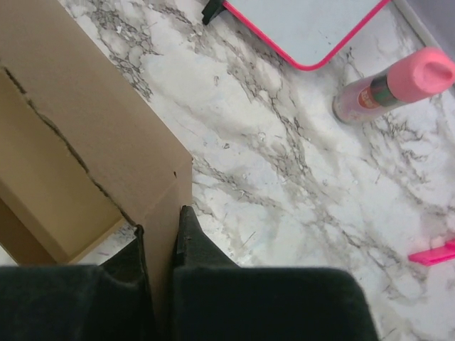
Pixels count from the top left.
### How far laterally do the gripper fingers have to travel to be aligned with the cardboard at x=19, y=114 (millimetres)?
left by 183 millimeters

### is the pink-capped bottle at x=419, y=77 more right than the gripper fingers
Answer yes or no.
yes

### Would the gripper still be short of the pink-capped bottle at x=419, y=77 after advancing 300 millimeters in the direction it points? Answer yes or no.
no

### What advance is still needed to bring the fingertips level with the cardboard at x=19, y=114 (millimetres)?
186 millimeters

